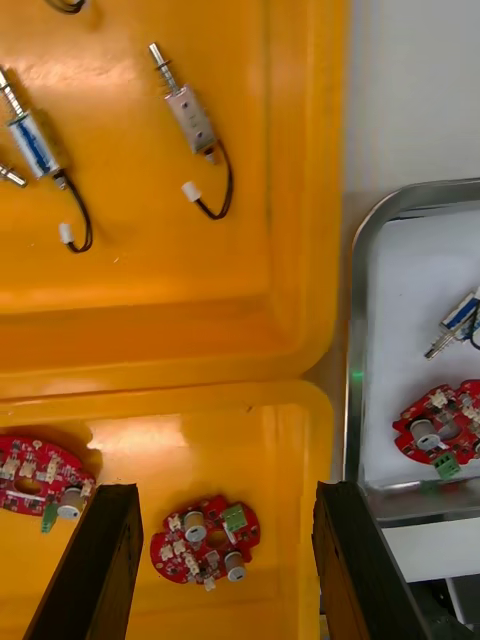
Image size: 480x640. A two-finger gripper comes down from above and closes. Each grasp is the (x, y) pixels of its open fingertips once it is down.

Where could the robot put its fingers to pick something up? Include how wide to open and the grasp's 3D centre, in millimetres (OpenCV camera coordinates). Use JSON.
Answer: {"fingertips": [[143, 544], [251, 538]], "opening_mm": 90, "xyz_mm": [-27, 193, 325]}

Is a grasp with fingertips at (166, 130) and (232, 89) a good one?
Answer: No

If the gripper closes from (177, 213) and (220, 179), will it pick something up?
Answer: Yes

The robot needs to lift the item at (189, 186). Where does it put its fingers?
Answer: [[175, 211], [238, 181]]

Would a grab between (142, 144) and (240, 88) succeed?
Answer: No

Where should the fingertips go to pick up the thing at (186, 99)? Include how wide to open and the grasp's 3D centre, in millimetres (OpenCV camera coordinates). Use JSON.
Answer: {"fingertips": [[156, 126], [218, 91]], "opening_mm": 37, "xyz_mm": [-23, -105, 204]}

